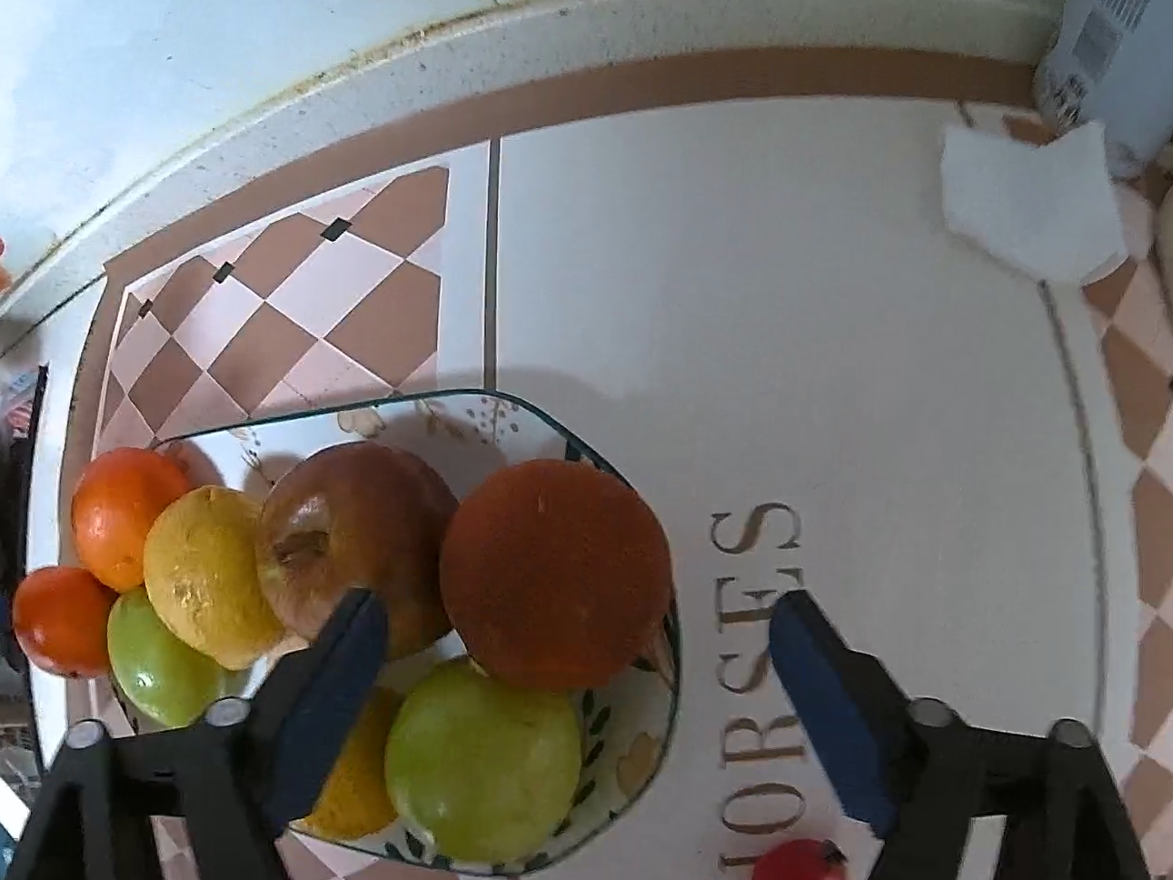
the brown fruit at 557,560 width, estimated (meters) = 0.052
proximity winner the patterned oval plate at 466,433 vs the brown fruit at 557,560 = brown fruit
